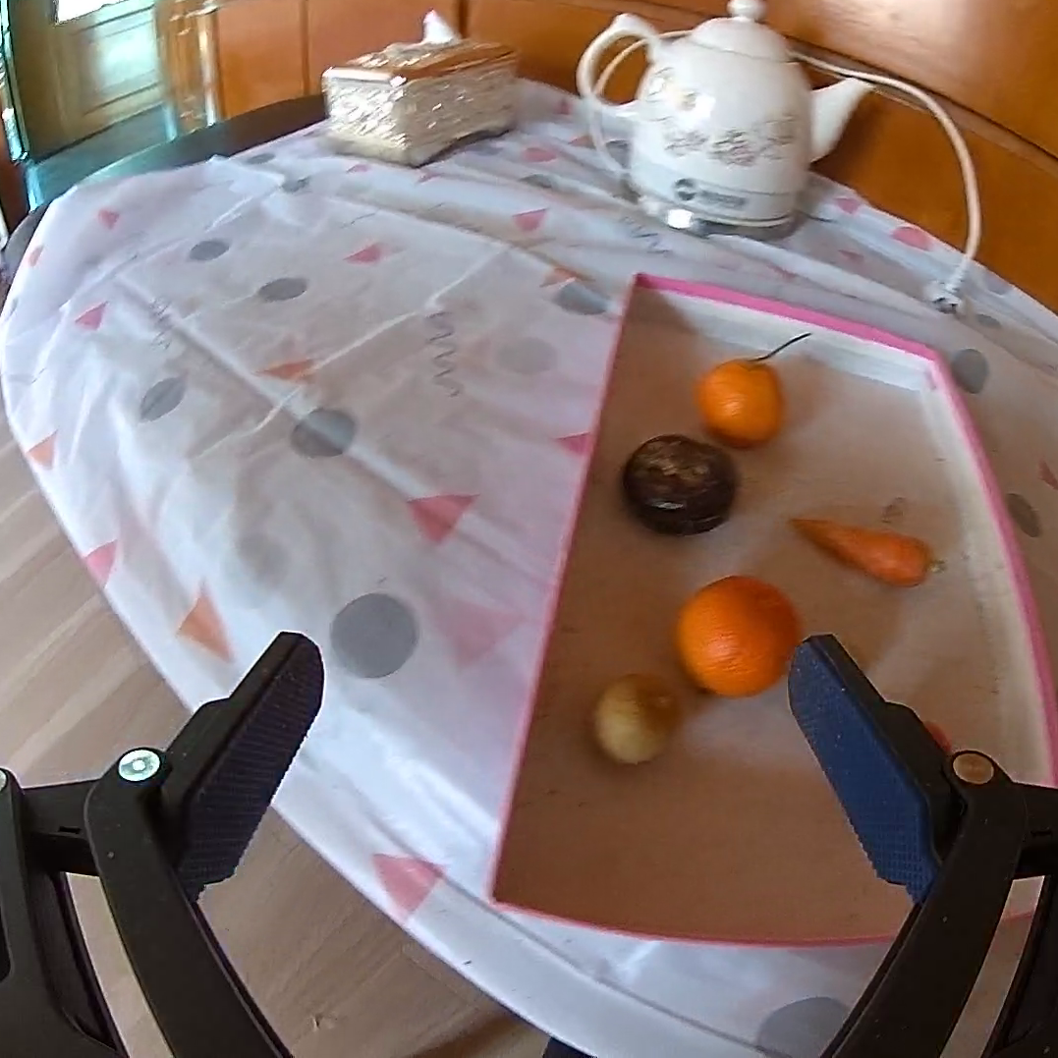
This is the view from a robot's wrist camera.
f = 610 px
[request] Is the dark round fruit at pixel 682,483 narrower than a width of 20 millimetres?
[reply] Nope
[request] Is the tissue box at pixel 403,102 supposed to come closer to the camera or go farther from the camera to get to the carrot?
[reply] Closer
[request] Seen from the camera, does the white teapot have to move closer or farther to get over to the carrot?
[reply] Closer
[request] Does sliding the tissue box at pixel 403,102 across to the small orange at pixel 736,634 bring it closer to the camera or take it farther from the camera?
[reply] Closer
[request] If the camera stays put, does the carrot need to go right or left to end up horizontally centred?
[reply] Left
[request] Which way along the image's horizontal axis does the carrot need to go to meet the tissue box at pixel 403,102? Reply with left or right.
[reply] Left
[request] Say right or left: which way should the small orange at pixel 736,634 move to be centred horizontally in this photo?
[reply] Left
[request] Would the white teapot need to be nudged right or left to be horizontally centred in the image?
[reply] Left
